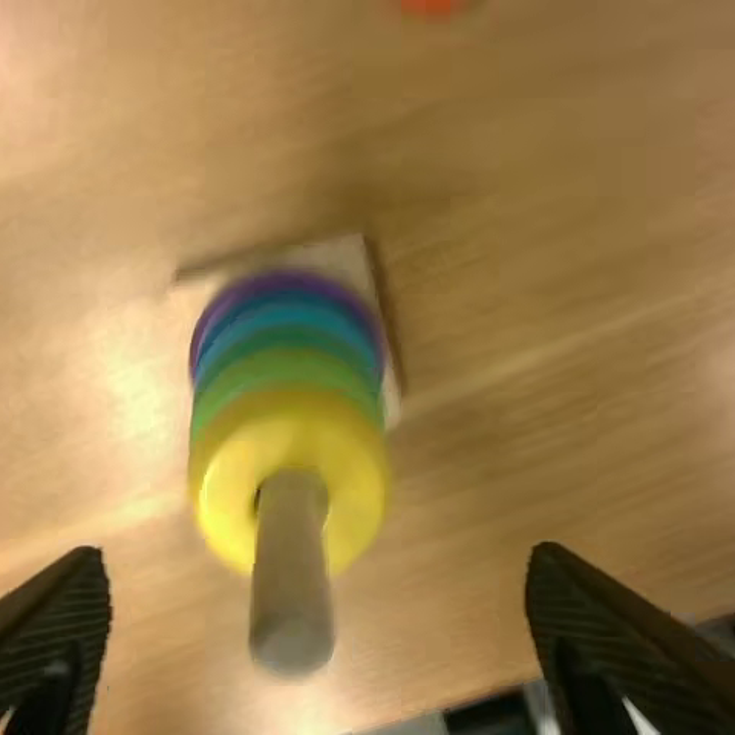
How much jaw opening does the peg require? 1.4 cm.
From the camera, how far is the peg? 9.9 cm.
